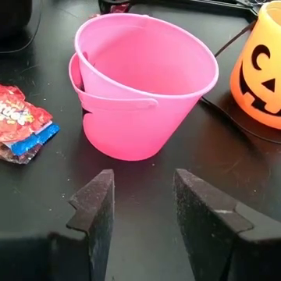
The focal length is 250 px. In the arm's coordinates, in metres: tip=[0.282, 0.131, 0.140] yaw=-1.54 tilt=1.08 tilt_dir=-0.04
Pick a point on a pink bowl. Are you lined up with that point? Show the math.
Pink bowl: pixel (141, 93)
Where the gripper would land, going straight down: (110, 270)
Gap right in the picture ≈ 0.009 m
Gap up in the picture ≈ 0.102 m
Picture right, in the arm's axes = (cos(yaw), sin(yaw)) = (cos(-1.54), sin(-1.54)) = (0.031, -1.000)
Picture up, in the arm's axes = (-sin(yaw), cos(yaw)) = (1.000, 0.031)
Move = gap right × picture right + gap up × picture up = 0.009 × (0.031, -1.000) + 0.102 × (1.000, 0.031) = (0.102, -0.006) m
Target = tip + move = (0.282, 0.131) + (0.102, -0.006) = (0.384, 0.125) m
Distance to move = √(0.102² + (-0.006)²) = 0.102 m
Lined up (within 0.02 m)? 0.102 ≥ 0.02, so no
